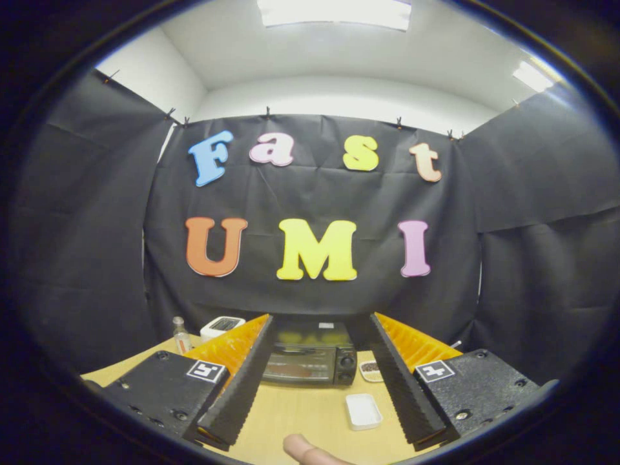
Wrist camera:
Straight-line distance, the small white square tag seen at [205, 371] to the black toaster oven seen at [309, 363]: 53.0 cm.
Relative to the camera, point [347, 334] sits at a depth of 54.3 cm.
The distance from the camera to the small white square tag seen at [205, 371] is 5.8 cm.
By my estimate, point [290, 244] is 90.9 cm from the camera.
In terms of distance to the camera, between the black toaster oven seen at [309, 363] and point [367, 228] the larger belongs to point [367, 228].
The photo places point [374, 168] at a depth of 97.0 cm.
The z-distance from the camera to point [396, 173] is 96.0 cm.
